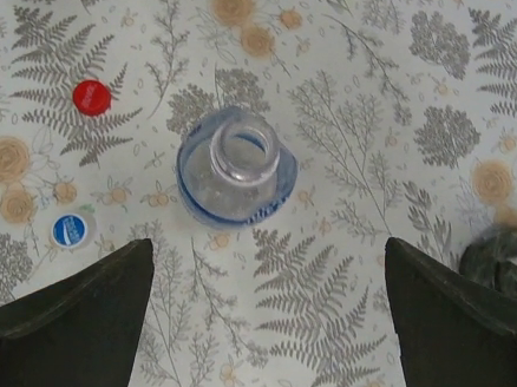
If the camera image were accidentally flipped horizontally once, which side of the gripper would the red bottle cap near (91, 97) be on, right or left?
Right.
Where should a robot be, right or left of the red bottle cap near (91, 97), to pull it away from the side edge of the picture it's nearest?
Right.
